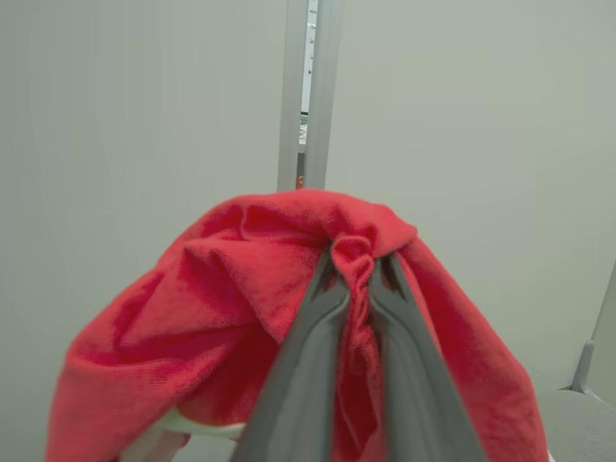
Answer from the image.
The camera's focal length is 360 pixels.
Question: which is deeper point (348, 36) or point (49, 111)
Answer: Point (348, 36)

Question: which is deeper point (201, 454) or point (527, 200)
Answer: Point (527, 200)

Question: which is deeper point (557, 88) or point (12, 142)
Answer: Point (557, 88)

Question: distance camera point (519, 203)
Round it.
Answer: About 77 cm

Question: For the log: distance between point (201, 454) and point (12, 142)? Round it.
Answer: About 58 cm

